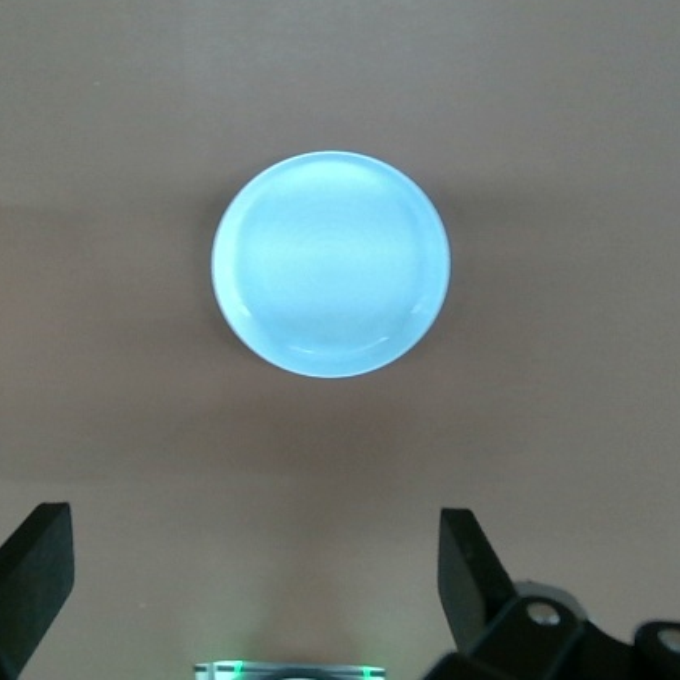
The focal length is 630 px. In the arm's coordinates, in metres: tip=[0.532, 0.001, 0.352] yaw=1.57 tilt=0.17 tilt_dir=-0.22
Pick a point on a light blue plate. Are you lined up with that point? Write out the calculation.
Light blue plate: at (328, 247)
Spot straight below the gripper: (301, 246)
Gap right in the picture: about 0.022 m
Gap up in the picture: about -0.001 m
Picture right, in the arm's axes = (cos(yaw), sin(yaw)) = (cos(1.57), sin(1.57)) = (0.001, 1.000)
Picture up, in the arm's axes = (-sin(yaw), cos(yaw)) = (-1.000, 0.001)
Move = gap right * picture right + gap up * picture up = 0.022 * (0.001, 1.000) + (-0.001) * (-1.000, 0.001) = (0.001, 0.022) m
New position = tip + move = (0.532, 0.001) + (0.001, 0.022) = (0.533, 0.023) m
Length of the move = sqrt(0.001^2 + 0.022^2) = 0.022 m
Lined up (within 0.02 m)? 0.022 >= 0.02, so no
